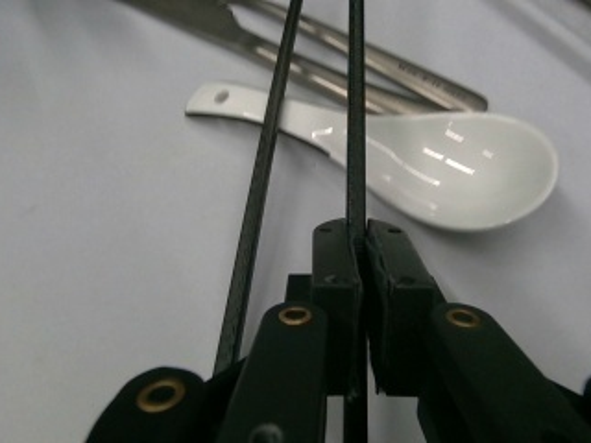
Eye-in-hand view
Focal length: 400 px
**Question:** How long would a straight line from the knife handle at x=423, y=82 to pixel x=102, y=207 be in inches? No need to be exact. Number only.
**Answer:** 5

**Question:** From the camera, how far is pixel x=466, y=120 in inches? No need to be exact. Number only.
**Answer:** 5

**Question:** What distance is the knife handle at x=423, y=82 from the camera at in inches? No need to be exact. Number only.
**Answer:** 6

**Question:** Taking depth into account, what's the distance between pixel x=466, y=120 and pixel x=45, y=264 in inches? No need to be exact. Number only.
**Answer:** 6

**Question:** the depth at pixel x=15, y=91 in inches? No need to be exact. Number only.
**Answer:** 7

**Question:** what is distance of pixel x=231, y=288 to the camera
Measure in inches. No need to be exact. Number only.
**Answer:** 5

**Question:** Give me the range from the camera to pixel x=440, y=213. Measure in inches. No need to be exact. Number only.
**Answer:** 5

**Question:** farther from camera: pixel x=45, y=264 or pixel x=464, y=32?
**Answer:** pixel x=464, y=32

